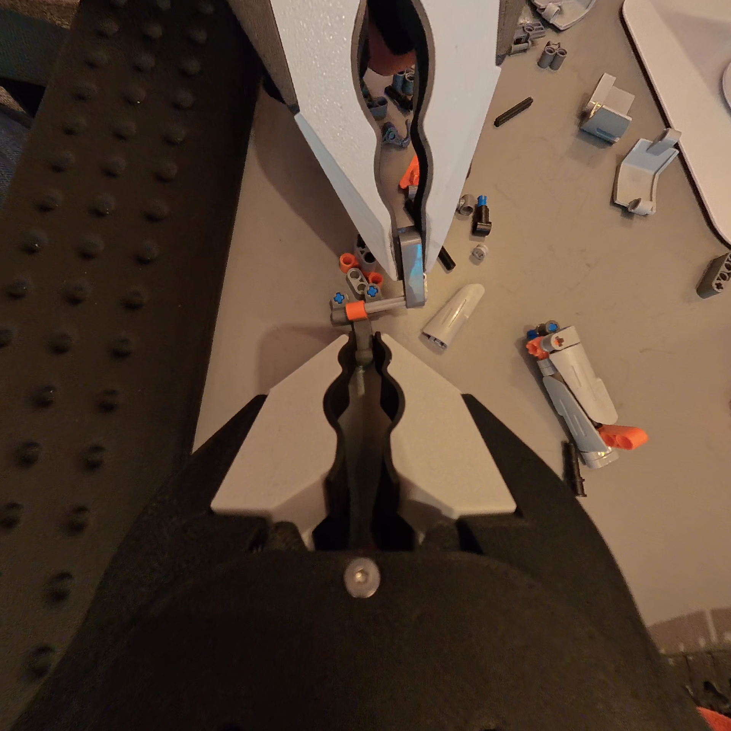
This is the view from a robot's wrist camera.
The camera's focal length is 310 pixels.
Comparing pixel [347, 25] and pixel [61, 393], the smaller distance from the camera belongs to pixel [347, 25].
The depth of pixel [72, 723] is 4 cm.
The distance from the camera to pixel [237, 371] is 15 cm.
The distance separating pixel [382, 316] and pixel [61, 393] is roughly 14 cm.
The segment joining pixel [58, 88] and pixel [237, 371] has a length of 17 cm.
